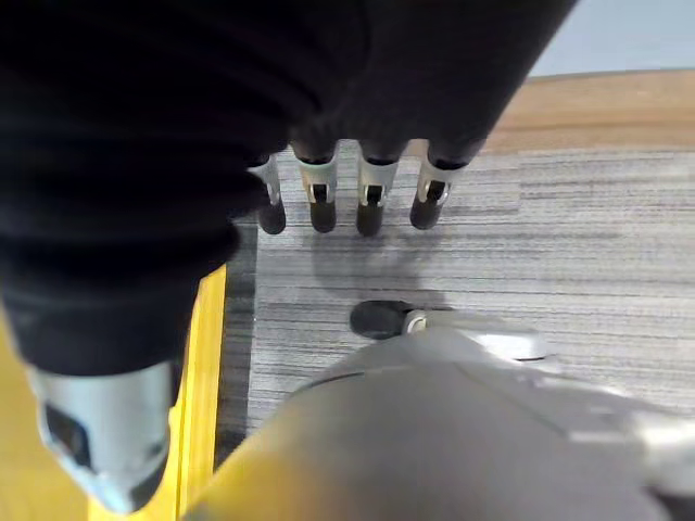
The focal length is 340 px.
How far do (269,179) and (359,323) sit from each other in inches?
17.29

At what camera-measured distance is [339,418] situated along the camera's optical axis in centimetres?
8.5

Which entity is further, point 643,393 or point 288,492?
point 643,393

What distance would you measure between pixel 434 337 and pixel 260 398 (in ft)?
1.688

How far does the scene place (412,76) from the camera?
72mm

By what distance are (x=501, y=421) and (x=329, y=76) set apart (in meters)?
0.098

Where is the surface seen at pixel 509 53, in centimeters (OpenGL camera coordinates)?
(3.5, 4.4, -6.7)

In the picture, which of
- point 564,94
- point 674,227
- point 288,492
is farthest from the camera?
point 674,227

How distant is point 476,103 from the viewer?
0.083 m

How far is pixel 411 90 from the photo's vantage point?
0.076m

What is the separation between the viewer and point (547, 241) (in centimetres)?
53.1

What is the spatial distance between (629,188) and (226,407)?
0.752 metres

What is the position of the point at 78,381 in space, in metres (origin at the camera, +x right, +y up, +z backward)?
(-0.045, -0.019, -0.062)

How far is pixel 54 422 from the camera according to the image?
0.212 feet

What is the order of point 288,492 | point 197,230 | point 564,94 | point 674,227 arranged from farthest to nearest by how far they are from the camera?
point 674,227 > point 564,94 > point 288,492 > point 197,230

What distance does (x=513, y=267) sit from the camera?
1.776ft

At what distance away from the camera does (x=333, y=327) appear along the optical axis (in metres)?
0.600

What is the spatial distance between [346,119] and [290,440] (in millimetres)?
78

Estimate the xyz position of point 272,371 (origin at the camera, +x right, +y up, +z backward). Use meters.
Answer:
(-0.104, -0.173, -0.623)

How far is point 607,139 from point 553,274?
21.7 cm

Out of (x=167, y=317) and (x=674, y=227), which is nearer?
(x=167, y=317)

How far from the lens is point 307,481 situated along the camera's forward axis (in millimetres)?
90

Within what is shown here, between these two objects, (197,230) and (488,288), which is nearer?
(197,230)
